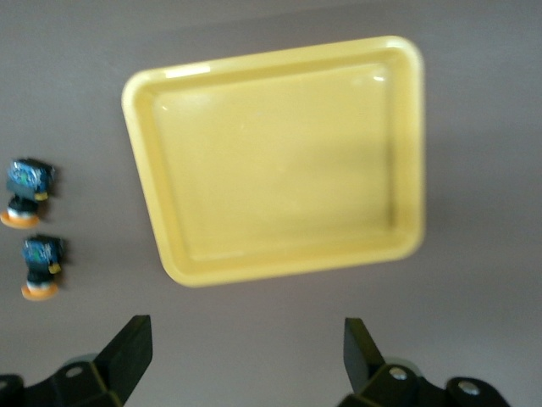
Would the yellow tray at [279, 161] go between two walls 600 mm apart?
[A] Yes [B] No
[A] Yes
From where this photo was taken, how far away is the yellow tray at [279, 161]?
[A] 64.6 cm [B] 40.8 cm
[B] 40.8 cm
